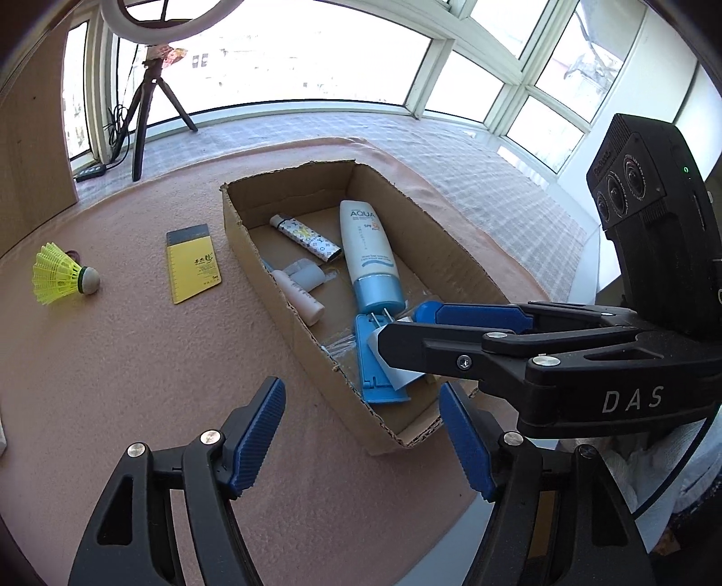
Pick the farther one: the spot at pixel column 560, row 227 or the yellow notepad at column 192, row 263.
The spot at pixel column 560, row 227.

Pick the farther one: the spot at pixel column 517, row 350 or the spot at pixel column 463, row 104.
The spot at pixel column 463, row 104.

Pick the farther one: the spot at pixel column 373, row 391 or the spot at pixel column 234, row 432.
The spot at pixel column 373, row 391.

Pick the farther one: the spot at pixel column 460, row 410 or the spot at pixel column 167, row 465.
The spot at pixel column 460, row 410.

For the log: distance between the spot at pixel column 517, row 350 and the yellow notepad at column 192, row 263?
0.270 m.

